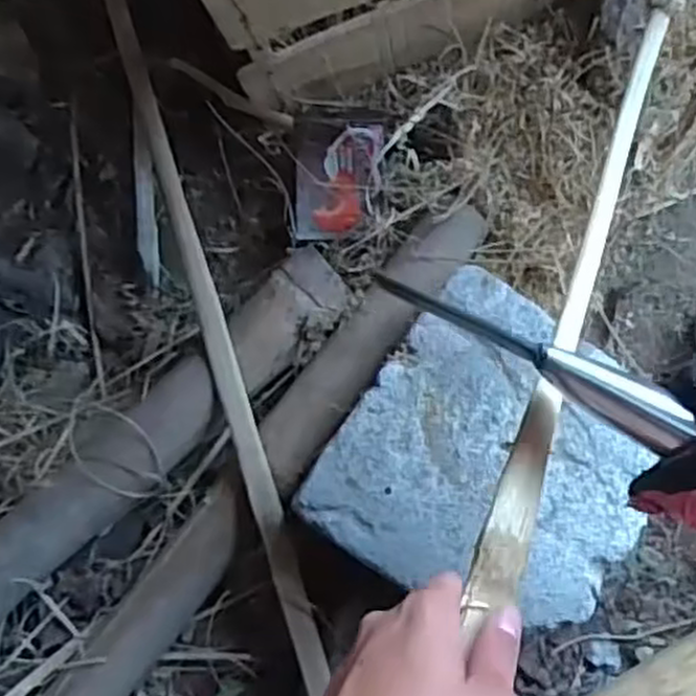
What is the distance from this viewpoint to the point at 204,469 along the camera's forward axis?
0.61 m

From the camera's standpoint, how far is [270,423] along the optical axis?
1.908 ft

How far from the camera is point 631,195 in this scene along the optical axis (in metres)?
0.57

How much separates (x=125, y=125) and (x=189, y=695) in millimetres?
432

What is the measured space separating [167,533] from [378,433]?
0.642 feet

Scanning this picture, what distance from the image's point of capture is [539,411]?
405 mm

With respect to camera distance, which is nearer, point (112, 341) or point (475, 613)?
point (475, 613)

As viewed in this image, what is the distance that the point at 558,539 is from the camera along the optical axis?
0.49 meters

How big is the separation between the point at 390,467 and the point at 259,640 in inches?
7.29

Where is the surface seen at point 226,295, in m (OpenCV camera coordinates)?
(-0.089, -0.039, 0.644)

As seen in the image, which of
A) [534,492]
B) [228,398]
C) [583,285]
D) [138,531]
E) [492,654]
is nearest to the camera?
[492,654]

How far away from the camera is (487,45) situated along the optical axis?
584 mm

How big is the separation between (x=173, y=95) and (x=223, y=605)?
0.38 meters

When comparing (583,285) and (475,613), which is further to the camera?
(583,285)

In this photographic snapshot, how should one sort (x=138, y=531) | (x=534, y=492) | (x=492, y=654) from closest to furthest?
1. (x=492, y=654)
2. (x=534, y=492)
3. (x=138, y=531)

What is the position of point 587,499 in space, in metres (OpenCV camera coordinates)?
(0.151, 0.096, 0.492)

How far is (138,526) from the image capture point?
2.038ft

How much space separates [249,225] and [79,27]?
197 mm

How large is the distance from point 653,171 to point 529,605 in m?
0.32

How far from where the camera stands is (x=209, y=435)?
0.61 m

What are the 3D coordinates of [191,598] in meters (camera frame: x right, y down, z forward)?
(-0.107, 0.177, 0.590)

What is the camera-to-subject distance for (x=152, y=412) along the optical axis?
588mm

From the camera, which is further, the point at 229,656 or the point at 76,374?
the point at 76,374
